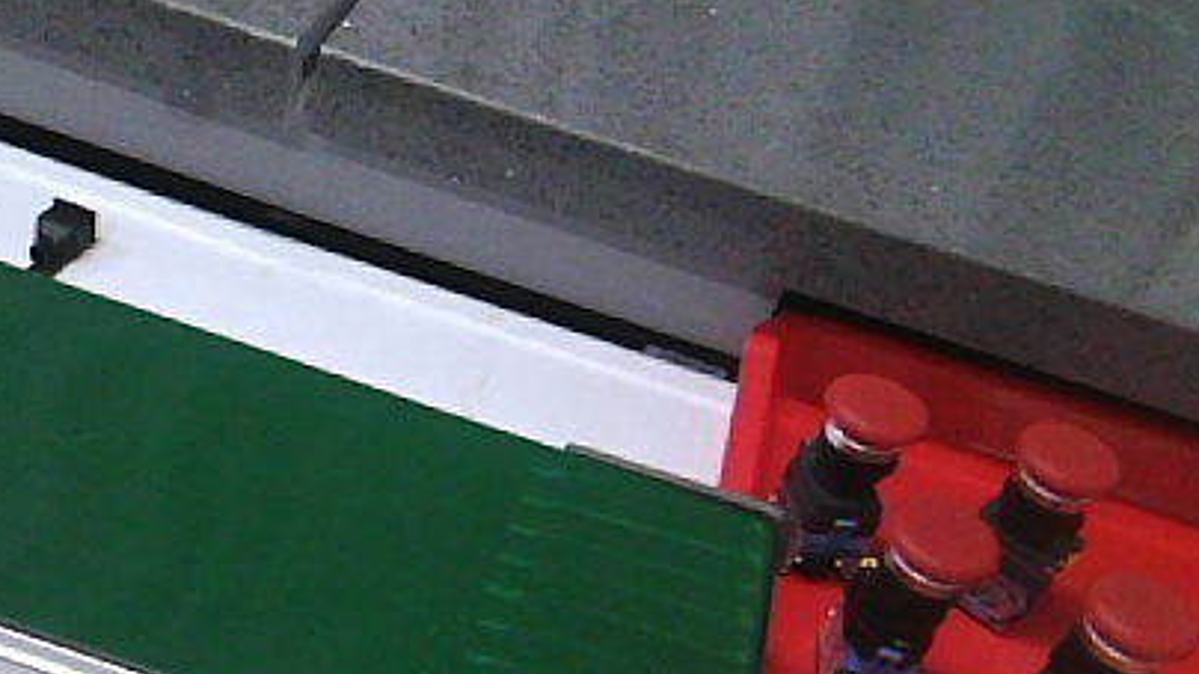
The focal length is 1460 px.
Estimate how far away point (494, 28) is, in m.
0.66
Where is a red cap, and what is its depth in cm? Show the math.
Location: (874, 411)
Opposite edges: (830, 389), (920, 434)
Size in the image = sqrt((920 - 830)**2 + (434 - 389)**2) = 101 px
True size ~ 3.5 cm
Depth = focal length * true size / size in the image = 1460 * 3.5 / 101 = 50.6 cm
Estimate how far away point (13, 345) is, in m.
0.48
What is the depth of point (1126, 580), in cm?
47.9
